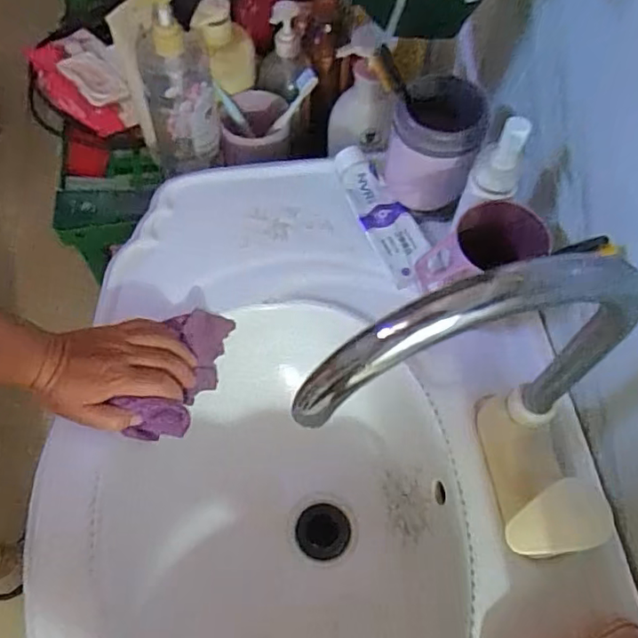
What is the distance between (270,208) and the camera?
626 millimetres

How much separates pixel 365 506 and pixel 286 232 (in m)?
0.308

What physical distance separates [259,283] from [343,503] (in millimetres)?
254

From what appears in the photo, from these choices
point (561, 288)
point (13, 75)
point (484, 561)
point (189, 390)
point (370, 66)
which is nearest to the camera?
point (561, 288)

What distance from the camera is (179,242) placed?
1.992 feet

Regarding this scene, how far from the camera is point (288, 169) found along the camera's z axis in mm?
652

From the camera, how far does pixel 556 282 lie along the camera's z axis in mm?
244

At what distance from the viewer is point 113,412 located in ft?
1.607

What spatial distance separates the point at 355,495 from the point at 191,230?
13.25 inches

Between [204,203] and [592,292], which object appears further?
[204,203]

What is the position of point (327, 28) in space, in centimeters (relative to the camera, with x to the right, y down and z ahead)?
(0.8, -30.7, 62.5)

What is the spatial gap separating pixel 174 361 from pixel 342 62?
36.4 cm

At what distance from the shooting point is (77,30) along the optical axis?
2.804 ft

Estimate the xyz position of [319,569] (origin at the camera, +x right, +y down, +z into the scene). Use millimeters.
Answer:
(0, 263, 582)

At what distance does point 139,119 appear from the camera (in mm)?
798

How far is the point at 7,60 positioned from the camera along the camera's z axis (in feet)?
4.466

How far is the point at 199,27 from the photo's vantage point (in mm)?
668

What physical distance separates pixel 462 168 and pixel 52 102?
0.577 metres

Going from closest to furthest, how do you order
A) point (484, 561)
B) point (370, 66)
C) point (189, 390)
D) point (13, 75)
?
point (484, 561) < point (189, 390) < point (370, 66) < point (13, 75)

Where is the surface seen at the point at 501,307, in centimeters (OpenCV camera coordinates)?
(7.7, -0.4, 24.2)

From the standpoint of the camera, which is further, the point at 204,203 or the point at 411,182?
the point at 204,203

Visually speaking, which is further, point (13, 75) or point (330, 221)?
point (13, 75)

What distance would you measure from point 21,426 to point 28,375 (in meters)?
0.806
